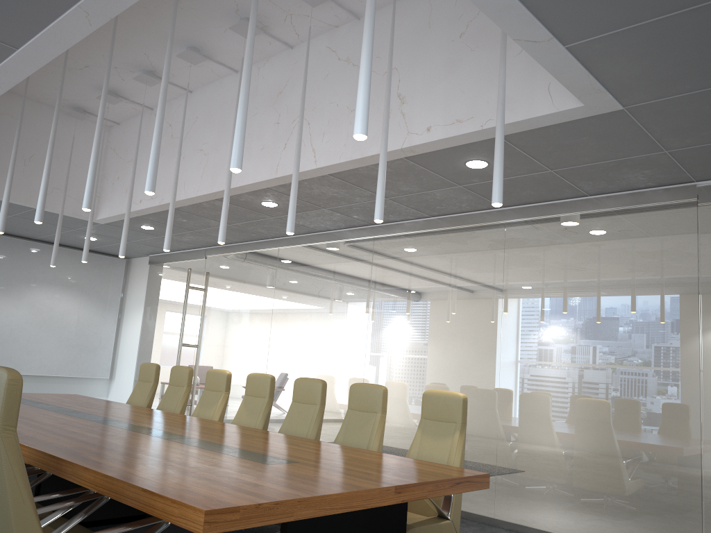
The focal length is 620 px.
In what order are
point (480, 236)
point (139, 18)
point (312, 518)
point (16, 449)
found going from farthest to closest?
point (480, 236) → point (139, 18) → point (312, 518) → point (16, 449)

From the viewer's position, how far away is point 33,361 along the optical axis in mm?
11497

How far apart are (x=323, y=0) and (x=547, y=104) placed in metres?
2.44

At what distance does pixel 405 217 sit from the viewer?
312 inches

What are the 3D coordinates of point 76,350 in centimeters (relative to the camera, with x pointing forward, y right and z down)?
(1210, -548, 166)

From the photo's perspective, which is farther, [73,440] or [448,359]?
[448,359]

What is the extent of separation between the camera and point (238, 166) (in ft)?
12.0

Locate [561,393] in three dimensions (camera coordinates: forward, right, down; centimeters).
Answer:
(633, 211, 131)

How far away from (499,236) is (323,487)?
15.0 feet

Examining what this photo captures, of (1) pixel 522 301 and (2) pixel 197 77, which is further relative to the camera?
(2) pixel 197 77

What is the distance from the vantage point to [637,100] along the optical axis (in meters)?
4.27

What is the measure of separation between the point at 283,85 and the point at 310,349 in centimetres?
383

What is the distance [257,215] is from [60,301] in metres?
5.77

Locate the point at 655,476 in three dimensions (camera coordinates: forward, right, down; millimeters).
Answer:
(5608, 2729, 1913)

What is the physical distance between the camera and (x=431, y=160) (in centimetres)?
576

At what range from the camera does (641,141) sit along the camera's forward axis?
4.94 m

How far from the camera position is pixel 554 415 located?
6.34m

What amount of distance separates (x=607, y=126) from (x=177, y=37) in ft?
15.3

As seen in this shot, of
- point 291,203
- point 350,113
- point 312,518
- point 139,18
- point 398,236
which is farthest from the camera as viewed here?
point 398,236

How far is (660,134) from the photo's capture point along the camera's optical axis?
4.78m

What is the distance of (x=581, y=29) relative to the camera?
3.47 meters

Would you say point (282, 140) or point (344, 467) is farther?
point (282, 140)

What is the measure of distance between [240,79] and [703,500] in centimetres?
582
